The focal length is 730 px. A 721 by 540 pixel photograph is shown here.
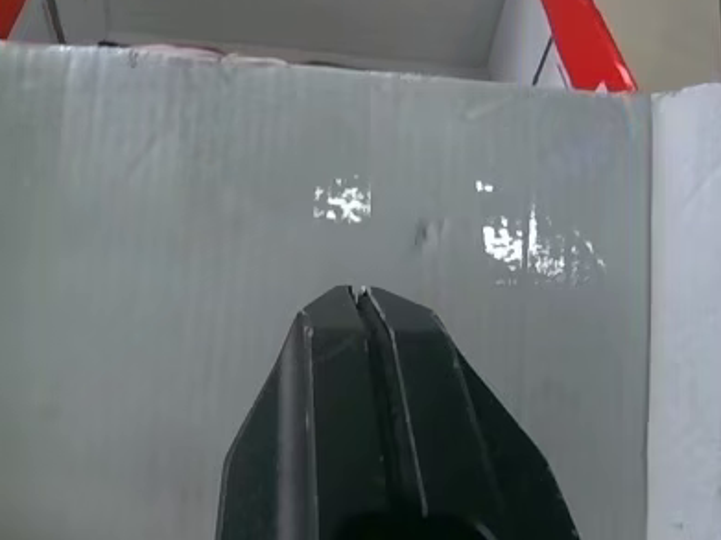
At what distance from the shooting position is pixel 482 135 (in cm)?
12.4

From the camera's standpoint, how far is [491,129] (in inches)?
4.91

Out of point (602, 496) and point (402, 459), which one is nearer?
point (402, 459)

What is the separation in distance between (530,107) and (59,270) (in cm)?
8.3

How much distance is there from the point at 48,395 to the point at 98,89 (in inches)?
1.98

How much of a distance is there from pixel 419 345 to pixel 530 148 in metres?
0.063

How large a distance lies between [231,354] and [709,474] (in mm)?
72

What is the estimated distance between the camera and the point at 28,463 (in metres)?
0.109

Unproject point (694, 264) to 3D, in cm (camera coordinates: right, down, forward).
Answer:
(5.1, -0.1, 11.6)

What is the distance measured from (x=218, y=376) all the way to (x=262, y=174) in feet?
0.110

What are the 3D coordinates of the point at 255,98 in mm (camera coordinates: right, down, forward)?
(-17, -28, 119)

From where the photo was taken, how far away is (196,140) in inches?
4.62

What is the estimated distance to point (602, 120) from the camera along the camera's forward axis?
0.414ft

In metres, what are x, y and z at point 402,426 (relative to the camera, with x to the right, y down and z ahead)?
(0.004, 0.014, 0.065)

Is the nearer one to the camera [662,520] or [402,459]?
[402,459]

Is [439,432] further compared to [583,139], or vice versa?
[583,139]

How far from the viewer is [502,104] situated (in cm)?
12.6

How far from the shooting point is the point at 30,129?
0.116m

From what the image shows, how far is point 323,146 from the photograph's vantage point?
0.394ft

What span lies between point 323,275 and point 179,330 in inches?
0.96

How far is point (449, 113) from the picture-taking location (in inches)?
4.90
